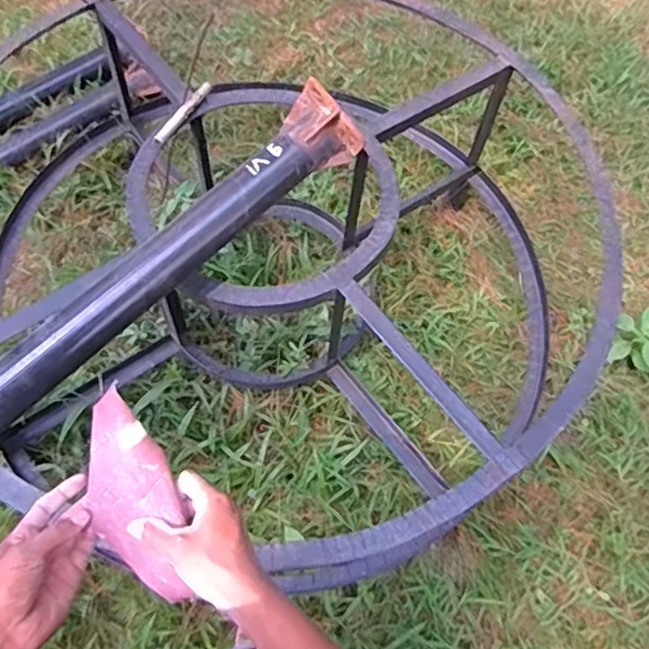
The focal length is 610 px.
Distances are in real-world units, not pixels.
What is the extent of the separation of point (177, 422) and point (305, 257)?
1.925 ft

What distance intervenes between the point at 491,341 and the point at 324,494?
0.625 m

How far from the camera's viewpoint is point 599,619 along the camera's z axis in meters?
1.366

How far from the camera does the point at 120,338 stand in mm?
1507

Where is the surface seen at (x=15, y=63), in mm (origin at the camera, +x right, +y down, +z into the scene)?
(-1035, -875, 2050)

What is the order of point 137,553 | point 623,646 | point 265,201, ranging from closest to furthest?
point 137,553, point 265,201, point 623,646

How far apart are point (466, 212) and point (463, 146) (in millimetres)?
266

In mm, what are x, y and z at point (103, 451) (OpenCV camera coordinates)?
(-211, 122, 583)

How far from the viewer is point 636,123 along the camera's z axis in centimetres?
211.4

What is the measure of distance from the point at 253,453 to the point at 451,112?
1.290 m

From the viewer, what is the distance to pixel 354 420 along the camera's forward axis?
1528 millimetres

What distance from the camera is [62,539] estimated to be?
55.6 centimetres

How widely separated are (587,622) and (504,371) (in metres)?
0.611

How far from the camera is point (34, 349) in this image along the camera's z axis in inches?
36.38

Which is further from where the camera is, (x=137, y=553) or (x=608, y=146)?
(x=608, y=146)

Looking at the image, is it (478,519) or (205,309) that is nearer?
(478,519)

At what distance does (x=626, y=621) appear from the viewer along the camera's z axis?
136.3 cm

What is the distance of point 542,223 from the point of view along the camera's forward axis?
1.921 m

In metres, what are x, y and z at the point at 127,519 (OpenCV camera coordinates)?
(-0.188, 0.185, 0.582)

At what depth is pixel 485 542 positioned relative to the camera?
140.8 centimetres

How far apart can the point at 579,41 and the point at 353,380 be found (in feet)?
5.595

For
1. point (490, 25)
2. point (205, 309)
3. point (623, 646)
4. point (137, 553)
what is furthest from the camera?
point (490, 25)

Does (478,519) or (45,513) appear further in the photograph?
(478,519)
